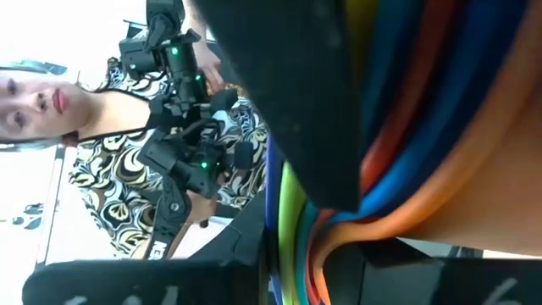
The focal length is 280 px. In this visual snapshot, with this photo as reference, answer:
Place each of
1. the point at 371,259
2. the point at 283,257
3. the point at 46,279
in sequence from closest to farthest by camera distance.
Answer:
1. the point at 46,279
2. the point at 371,259
3. the point at 283,257

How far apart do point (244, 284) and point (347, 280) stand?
37 millimetres

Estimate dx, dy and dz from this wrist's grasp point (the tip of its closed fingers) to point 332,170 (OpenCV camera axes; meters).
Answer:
(0.002, -0.015, -0.055)

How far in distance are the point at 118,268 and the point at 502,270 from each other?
49mm

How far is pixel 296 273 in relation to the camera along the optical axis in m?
0.083

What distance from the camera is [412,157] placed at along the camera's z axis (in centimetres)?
5.9

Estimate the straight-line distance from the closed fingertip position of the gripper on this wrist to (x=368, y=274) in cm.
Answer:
5.1

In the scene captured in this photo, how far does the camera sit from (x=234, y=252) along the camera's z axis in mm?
60

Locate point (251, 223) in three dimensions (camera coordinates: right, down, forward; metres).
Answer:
(-0.005, 0.019, 0.075)

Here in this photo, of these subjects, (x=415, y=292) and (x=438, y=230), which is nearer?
(x=415, y=292)

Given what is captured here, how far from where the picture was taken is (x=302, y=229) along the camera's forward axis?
7.6 cm

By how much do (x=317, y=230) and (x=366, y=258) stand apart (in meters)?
0.021

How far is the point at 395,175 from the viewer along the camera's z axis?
0.062 m

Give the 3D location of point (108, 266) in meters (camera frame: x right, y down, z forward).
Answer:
(-0.020, 0.014, 0.034)

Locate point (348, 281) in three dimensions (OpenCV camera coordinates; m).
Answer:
(0.021, 0.034, 0.072)

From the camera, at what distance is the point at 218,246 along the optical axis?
0.063 m

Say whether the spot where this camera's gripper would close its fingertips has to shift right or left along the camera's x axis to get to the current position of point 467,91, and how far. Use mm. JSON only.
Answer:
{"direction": "right", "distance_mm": 26}

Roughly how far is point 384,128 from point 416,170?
1.2 cm

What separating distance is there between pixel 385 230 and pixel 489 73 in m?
0.039

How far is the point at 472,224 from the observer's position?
70mm

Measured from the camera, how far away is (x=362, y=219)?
0.070m

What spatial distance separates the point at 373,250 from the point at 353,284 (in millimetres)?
13

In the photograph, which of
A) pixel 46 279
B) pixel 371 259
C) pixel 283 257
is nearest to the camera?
pixel 46 279

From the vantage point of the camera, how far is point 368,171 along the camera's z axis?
6.5 centimetres

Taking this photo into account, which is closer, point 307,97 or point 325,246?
point 307,97
